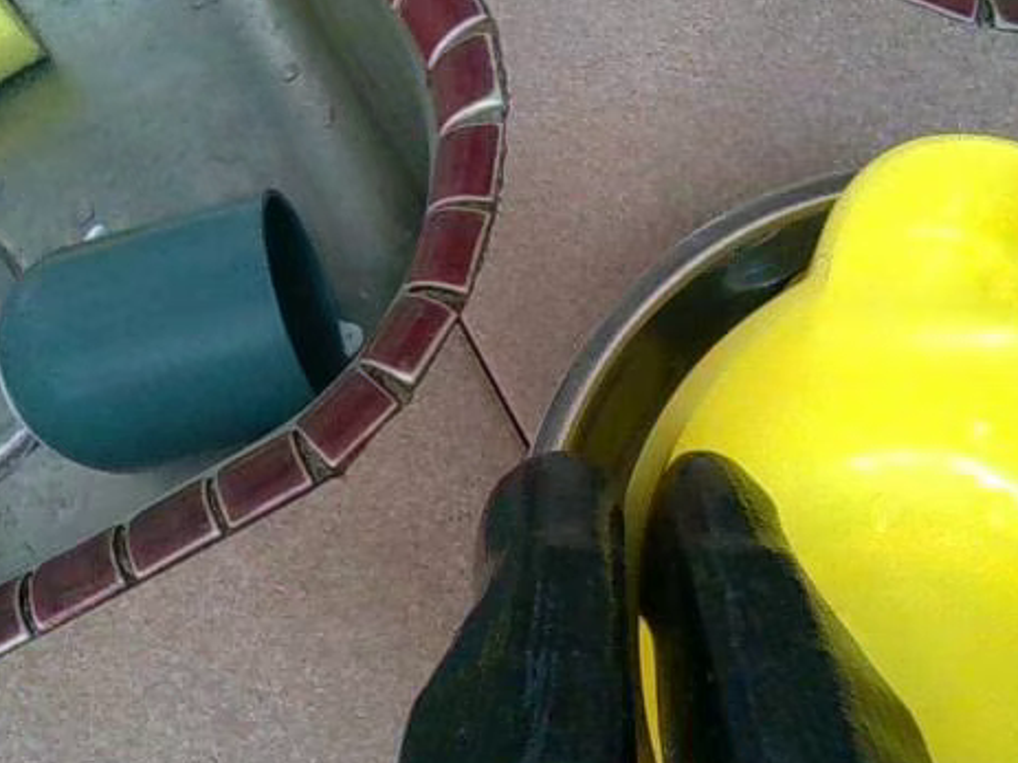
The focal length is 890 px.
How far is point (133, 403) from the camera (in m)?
0.26
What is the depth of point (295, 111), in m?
0.34
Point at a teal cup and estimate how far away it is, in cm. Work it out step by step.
Location: (163, 341)
Endpoints: (1, 389), (334, 297)
Span in the image = √((334 - 1)² + (389 - 297)²) = 345 px
Actual span ≈ 10.4 cm
Distance = focal length × actual span / span in the image = 890 × 10.4 / 345 = 26.8 cm
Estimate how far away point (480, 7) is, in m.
0.18
